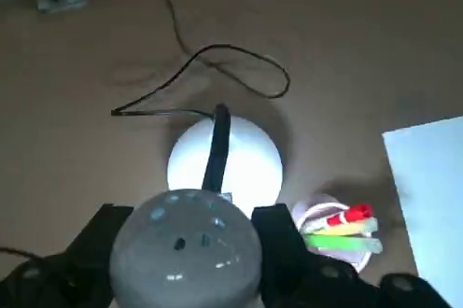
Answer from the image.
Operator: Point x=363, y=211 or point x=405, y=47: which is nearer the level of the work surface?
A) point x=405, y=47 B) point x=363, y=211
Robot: A
